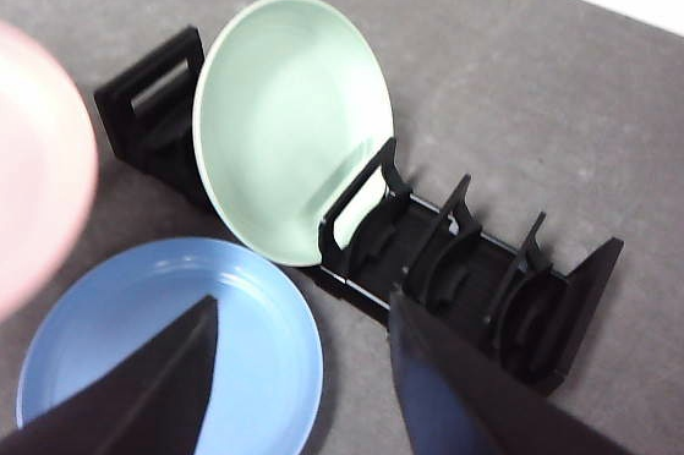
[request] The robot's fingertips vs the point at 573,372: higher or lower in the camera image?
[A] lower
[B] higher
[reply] B
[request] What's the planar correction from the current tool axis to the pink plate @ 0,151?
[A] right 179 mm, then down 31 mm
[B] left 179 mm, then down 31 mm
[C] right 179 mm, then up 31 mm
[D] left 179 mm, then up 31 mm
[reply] B
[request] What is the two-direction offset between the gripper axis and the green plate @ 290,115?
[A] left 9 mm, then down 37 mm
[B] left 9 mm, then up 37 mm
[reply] A
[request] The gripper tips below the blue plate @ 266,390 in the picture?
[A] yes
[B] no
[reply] B
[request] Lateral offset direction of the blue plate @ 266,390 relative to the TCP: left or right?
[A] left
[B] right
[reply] A
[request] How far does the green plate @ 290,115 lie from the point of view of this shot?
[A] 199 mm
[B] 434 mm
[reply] B
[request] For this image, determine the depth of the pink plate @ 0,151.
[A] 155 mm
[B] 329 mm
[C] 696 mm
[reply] B
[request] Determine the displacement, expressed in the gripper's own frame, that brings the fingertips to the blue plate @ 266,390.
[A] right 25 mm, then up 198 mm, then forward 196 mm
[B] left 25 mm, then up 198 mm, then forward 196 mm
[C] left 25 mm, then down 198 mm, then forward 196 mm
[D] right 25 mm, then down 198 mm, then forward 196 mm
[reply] C
